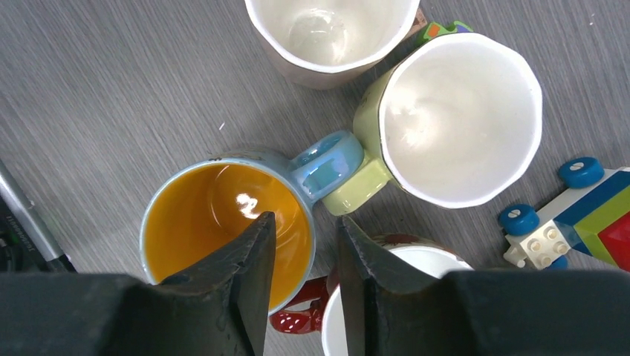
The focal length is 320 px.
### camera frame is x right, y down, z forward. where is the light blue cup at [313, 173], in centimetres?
[0.1, -0.4, 16.6]

